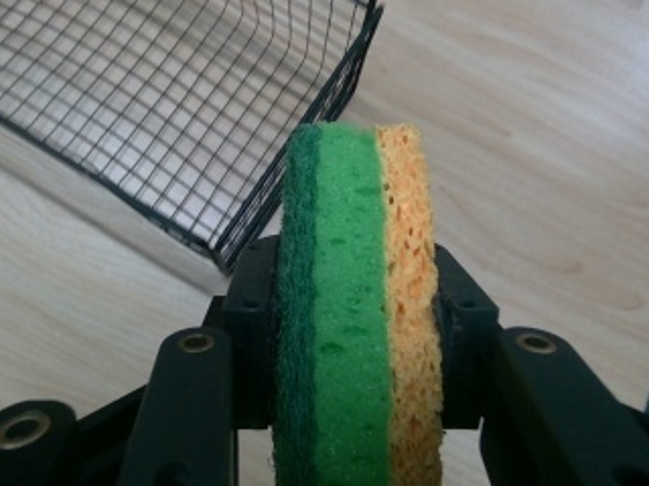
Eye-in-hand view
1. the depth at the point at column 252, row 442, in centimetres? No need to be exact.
23 centimetres
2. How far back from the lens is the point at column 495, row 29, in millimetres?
308 millimetres
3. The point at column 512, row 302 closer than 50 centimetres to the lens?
yes
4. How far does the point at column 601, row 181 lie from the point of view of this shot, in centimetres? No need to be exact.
29 centimetres
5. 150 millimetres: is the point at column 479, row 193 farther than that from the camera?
yes
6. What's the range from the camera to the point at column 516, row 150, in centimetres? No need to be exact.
29 centimetres
